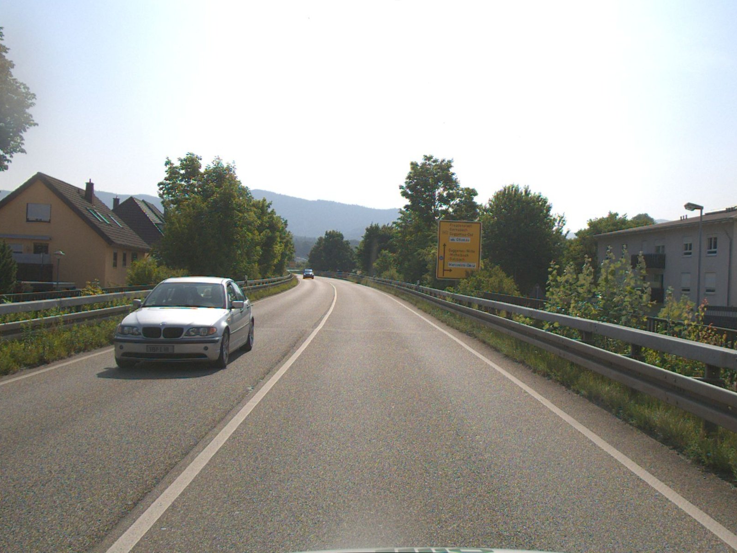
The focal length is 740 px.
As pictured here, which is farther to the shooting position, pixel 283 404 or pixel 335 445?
pixel 283 404

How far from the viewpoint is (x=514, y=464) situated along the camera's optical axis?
6.18 metres

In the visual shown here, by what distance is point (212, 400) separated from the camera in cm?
901

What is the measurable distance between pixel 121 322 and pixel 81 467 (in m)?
11.6

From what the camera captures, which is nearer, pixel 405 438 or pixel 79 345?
pixel 405 438

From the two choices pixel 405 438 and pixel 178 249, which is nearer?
pixel 405 438

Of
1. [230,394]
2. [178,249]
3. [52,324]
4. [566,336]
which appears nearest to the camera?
[230,394]

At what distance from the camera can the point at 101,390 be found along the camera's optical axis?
9875 mm

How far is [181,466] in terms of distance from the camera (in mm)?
5938

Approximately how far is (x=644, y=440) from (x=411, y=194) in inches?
2037

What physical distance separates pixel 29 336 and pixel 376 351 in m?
6.24

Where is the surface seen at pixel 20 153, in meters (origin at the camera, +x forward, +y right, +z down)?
(24.17, -11.14, -3.74)

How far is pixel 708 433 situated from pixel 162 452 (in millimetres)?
4901

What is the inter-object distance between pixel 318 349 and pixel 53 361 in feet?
16.7

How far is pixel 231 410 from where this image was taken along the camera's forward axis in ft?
27.8

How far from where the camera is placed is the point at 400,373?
11540 millimetres

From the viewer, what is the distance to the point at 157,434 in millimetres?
7196

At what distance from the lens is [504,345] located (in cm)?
1463

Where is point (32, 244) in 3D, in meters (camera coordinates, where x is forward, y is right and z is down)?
(51.58, -22.95, -2.10)

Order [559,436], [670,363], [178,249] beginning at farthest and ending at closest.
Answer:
1. [178,249]
2. [670,363]
3. [559,436]

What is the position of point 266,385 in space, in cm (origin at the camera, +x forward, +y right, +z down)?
(1024, -138, 142)

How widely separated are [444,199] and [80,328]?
4370 centimetres

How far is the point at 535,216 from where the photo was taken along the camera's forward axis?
69.0 meters
